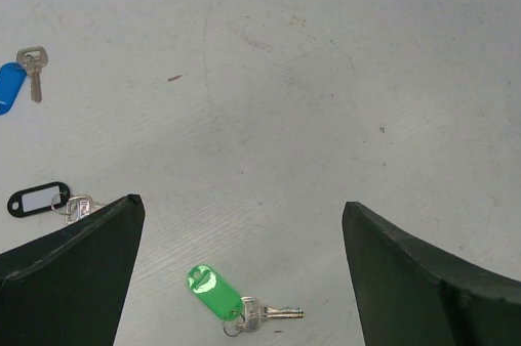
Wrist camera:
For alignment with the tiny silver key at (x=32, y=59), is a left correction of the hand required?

Yes.

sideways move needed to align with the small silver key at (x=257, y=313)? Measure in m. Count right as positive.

0.007

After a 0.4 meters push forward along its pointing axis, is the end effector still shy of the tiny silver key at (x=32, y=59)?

No.

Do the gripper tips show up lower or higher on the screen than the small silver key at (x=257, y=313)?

Higher.

